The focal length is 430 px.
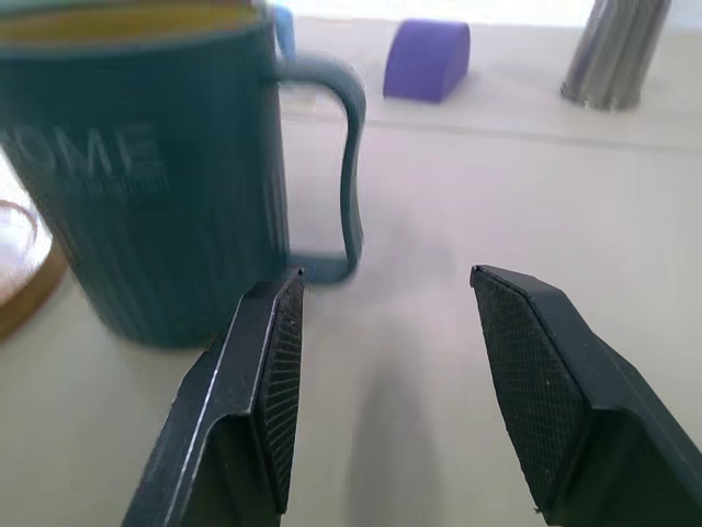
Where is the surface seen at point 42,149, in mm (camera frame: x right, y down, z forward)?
(-70, -26, 99)

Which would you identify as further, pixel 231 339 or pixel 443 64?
pixel 443 64

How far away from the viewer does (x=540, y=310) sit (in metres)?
0.07

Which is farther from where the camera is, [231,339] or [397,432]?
[397,432]

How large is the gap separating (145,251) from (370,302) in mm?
85

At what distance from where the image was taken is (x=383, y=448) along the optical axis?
127mm

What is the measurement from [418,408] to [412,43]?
0.952 ft

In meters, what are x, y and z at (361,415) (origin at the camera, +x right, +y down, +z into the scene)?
(0.005, 0.048, 0.135)

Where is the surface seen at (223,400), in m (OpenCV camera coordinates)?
(-0.017, 0.019, 0.059)

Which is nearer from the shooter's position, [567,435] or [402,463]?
[567,435]

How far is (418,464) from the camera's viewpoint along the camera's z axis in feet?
0.40

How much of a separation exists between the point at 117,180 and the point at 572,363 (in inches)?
4.02

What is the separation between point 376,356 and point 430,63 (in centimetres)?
26.5

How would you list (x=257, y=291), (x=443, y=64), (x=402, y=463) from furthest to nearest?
1. (x=443, y=64)
2. (x=402, y=463)
3. (x=257, y=291)

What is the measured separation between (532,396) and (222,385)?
4.9 cm

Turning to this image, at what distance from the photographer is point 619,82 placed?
34.1cm

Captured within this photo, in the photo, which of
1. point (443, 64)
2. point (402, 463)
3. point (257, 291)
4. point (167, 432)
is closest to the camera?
point (167, 432)

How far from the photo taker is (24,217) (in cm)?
20.0

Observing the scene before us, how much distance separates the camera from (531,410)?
0.07 metres

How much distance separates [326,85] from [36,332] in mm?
141

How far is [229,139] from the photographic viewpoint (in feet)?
0.37

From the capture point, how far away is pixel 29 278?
0.557 ft

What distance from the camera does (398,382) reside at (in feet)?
0.47
